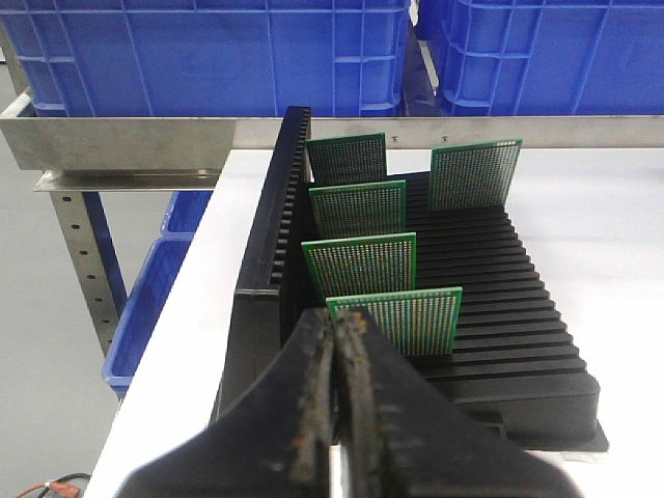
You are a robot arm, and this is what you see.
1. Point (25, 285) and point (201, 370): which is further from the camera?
Point (25, 285).
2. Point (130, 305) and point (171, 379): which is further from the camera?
Point (130, 305).
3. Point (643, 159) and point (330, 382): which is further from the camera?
Point (643, 159).
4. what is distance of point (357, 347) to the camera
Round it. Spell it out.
Ten centimetres.
